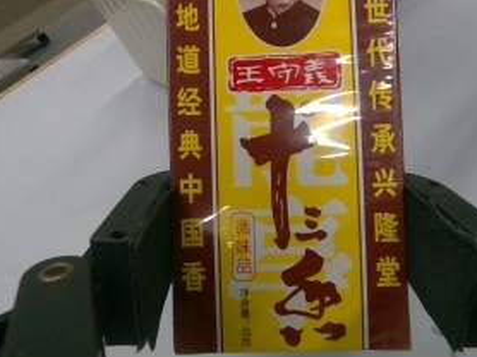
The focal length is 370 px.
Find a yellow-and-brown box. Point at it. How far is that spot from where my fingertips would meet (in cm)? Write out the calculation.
Where the fingertips would meet: at (277, 201), depth: about 11.4 cm
Yellow-and-brown box: at (283, 78), depth: about 8.3 cm
Forward = object depth - fingertip depth = 8.3 - 11.4 = -3.1 cm
Right of the fingertips: about -0.1 cm
Down from the fingertips: about -3.0 cm
Distance = sqrt(forward^2 + right^2 + down^2) = sqrt((-3.1)^2 + (-0.1)^2 + (-3.0)^2) = 4.3 cm
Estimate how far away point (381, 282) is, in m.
0.081
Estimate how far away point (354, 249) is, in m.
0.082
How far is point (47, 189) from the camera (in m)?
0.265
